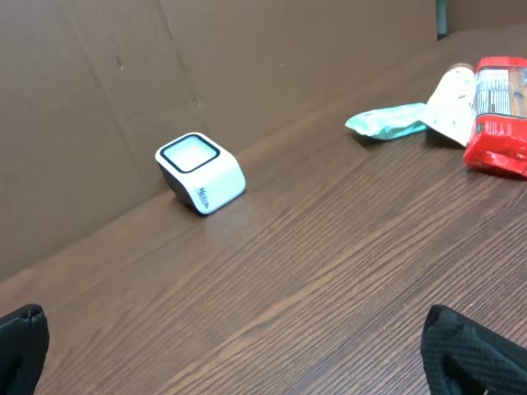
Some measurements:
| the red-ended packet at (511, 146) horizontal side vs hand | right |
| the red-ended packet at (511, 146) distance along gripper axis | 11 in |
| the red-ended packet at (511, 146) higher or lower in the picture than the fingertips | higher |
